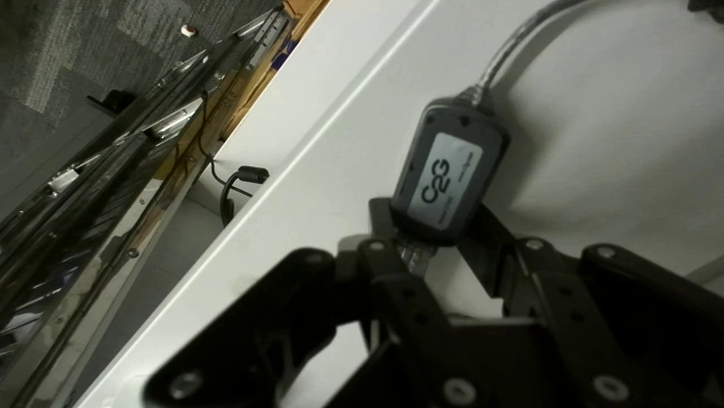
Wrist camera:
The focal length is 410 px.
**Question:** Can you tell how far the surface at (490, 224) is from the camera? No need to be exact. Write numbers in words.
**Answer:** fifteen centimetres

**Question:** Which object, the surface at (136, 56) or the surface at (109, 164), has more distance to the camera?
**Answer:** the surface at (136, 56)

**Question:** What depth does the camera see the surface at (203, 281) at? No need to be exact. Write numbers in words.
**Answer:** twenty centimetres

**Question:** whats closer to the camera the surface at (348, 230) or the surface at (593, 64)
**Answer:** the surface at (593, 64)

